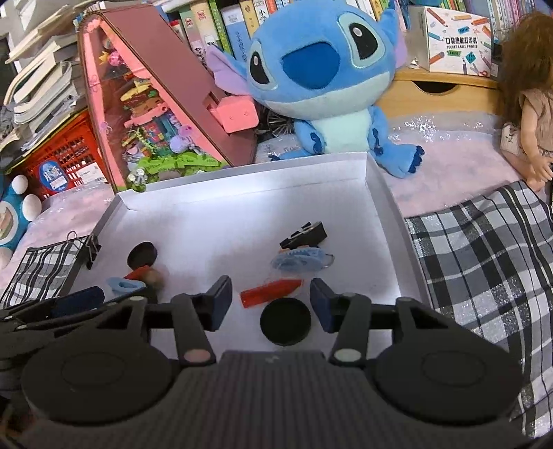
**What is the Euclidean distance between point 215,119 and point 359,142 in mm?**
147 millimetres or so.

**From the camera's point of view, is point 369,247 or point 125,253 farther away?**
Point 125,253 sits farther back.

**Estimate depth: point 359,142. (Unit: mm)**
I'd say 229 millimetres.

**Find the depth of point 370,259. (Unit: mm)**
It's roughly 182 millimetres from the lens.

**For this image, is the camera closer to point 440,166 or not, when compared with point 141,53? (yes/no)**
No.

